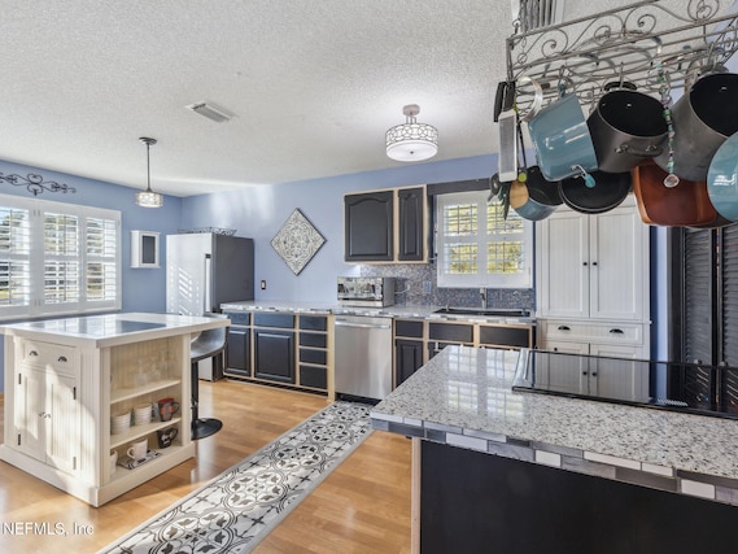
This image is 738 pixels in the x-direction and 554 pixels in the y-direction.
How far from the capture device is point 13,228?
3.75m

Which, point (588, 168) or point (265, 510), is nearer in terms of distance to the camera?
point (588, 168)

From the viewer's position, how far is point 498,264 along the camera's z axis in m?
3.46

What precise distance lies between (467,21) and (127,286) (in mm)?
4925

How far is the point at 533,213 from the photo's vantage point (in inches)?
53.5

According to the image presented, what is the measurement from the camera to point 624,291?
2766 millimetres

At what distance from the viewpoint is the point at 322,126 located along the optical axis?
9.66 ft

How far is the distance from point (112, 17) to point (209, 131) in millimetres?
1355

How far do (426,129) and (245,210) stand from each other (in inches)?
132

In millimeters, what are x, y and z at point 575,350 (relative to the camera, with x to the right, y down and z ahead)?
(1586, 568, 2888)

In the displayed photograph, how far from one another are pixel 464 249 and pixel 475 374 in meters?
2.44

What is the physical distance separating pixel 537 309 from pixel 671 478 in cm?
253

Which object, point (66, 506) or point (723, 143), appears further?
point (66, 506)

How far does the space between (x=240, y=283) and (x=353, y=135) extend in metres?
2.59

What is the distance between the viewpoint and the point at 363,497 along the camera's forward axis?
2104 mm

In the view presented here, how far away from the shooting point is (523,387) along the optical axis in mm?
1119

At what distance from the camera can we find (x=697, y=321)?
2123 millimetres

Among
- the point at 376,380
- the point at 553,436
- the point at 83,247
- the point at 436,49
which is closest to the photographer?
the point at 553,436

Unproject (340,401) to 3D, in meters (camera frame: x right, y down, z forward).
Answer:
(-0.28, 1.23, 3.68)

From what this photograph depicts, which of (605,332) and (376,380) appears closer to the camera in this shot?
(605,332)

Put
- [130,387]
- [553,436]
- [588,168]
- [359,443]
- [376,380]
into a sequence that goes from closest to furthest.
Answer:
[553,436], [588,168], [130,387], [359,443], [376,380]

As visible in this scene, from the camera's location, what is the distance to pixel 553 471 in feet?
3.06

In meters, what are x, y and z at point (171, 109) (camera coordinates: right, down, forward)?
(-1.39, -1.18, 2.62)
